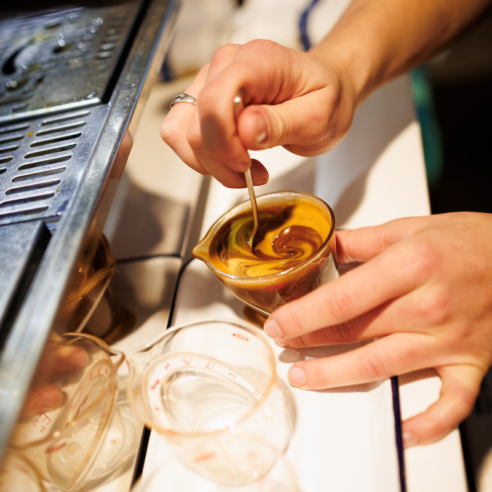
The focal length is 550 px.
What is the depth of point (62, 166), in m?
0.28
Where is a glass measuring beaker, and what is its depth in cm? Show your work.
Location: (214, 398)
Endpoints: (158, 339), (275, 462)
Size in pixels = sqrt((275 - 158)^2 + (462 - 339)^2) = 170 px
Actual size: about 7.9 cm
Distance = focal length * actual size / size in pixels = 550 * 7.9 / 170 = 25.6 cm
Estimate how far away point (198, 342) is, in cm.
26.4
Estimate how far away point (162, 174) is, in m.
0.34
